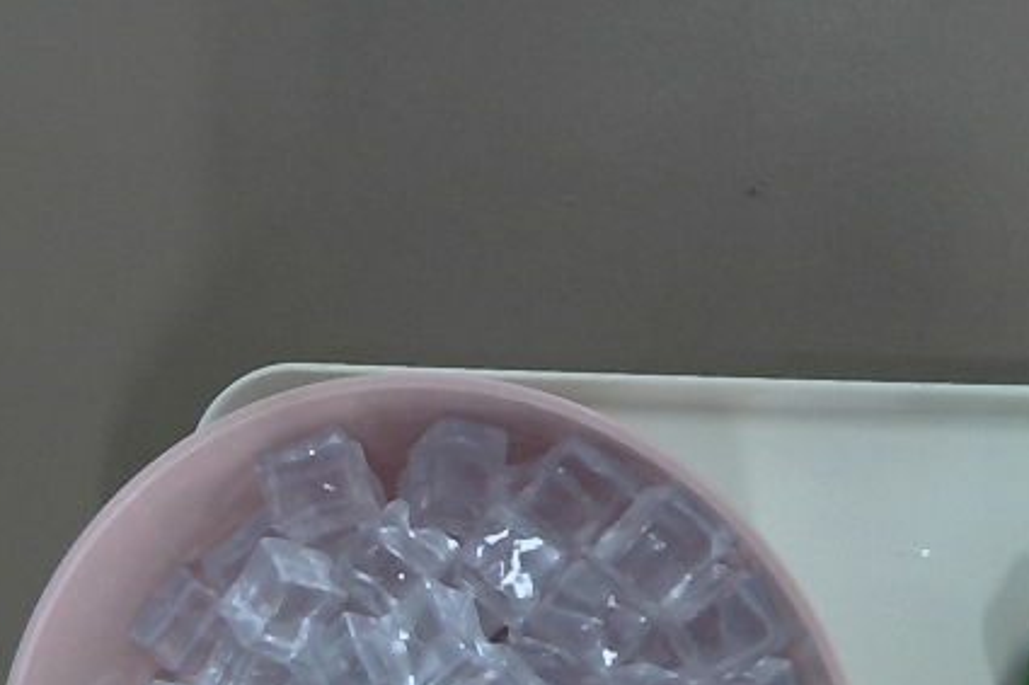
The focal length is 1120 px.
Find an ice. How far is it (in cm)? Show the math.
Position in the image: (323, 490)
Edge pixels: (269, 507), (370, 467)
Size in the image = √((370 - 269)² + (507 - 467)²) = 109 px
Actual size ≈ 2.8 cm
Distance from the camera = focal length × actual size / size in the image = 1120 × 2.8 / 109 = 28.8 cm
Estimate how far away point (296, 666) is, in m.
0.285
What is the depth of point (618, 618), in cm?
27.0
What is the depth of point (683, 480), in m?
0.260
